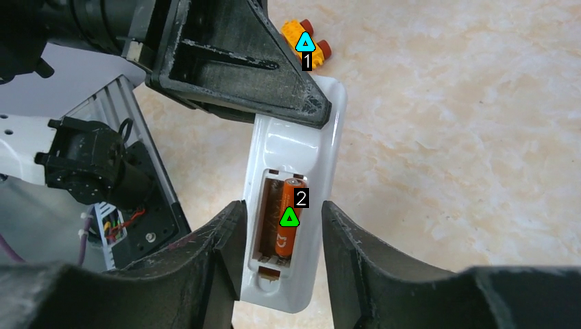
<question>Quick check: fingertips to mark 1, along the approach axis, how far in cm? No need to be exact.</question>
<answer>36</answer>
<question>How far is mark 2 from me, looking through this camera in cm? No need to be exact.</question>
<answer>15</answer>
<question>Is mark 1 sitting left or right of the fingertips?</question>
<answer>right</answer>
